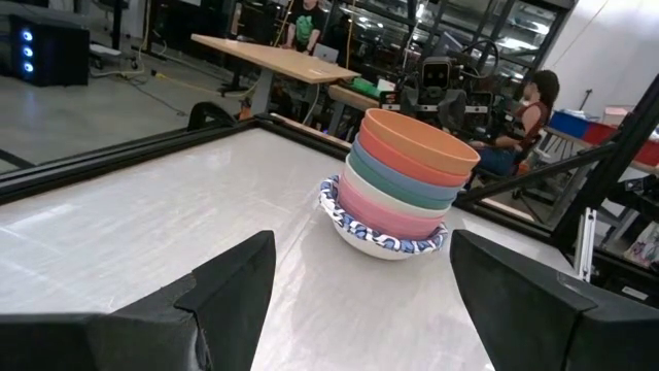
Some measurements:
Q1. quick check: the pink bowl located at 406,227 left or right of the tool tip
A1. right

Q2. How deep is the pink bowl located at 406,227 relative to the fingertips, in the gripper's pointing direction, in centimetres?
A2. 27.3cm

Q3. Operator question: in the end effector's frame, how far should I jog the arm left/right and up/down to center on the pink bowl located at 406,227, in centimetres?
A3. 8.0cm right and 12.9cm down

